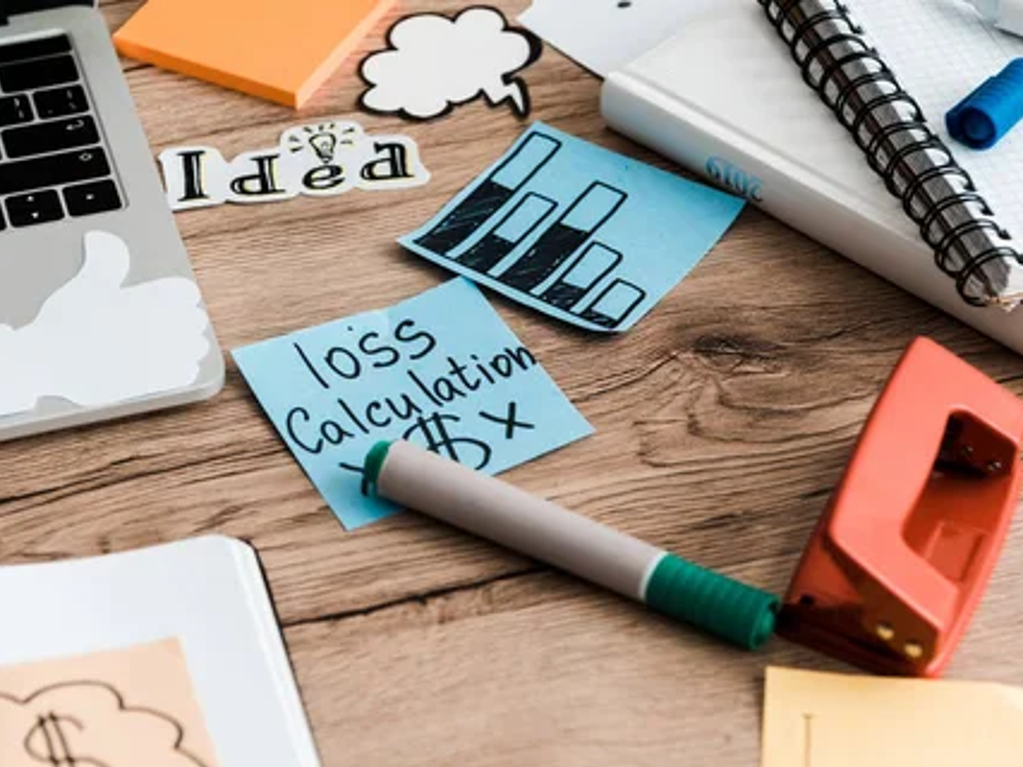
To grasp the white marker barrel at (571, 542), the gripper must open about 0.014 metres.
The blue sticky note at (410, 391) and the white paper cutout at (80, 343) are 0.095 metres apart.
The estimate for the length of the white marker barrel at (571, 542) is 0.116 metres.
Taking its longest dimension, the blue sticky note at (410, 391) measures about 0.086 metres.
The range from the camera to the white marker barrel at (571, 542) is 0.702 metres.
